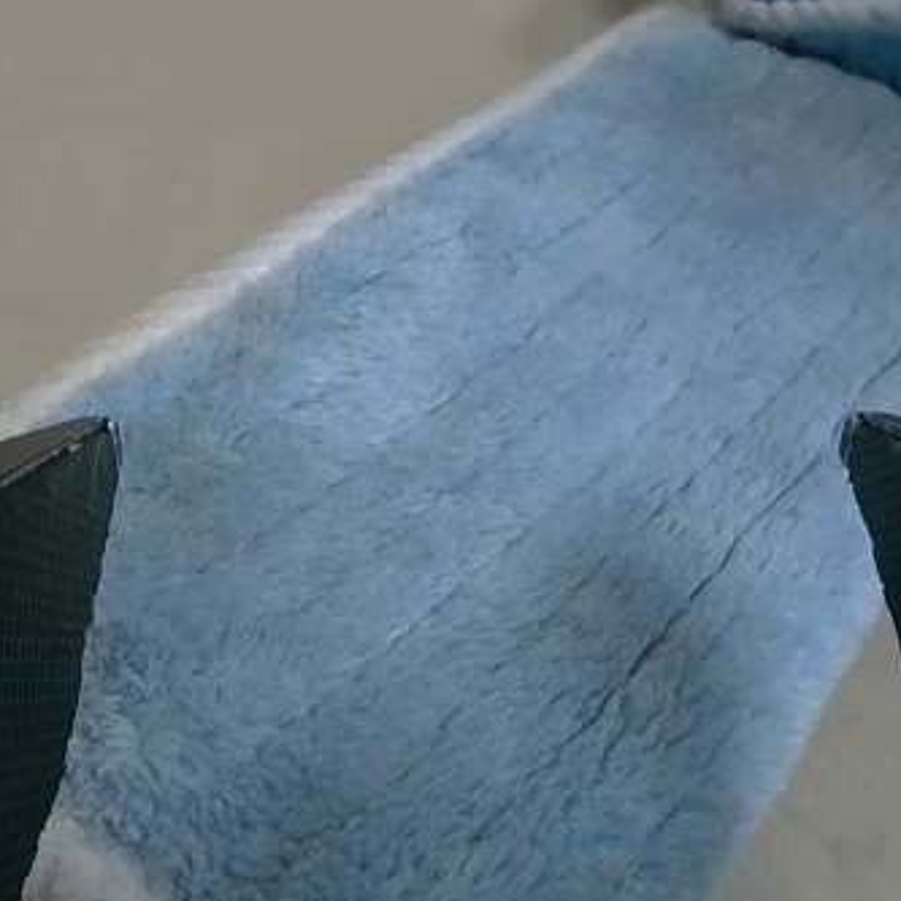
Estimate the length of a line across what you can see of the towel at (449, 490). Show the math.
Physical size ≈ 10.1 cm
Edge pixels: (152, 321), (823, 702)
Apparent size = √((823 - 152)² + (702 - 321)²) = 772 px
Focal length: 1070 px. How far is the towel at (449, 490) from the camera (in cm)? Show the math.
Depth = focal length × physical size / apparent size = 1070 × 10.1 / 772 = 14.0 cm
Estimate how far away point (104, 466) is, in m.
0.097
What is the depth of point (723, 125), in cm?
20.6
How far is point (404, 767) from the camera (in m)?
0.111
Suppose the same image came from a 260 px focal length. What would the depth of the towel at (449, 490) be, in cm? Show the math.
Depth = focal length × physical size / apparent size = 260 × 10.1 / 772 = 3.4 cm
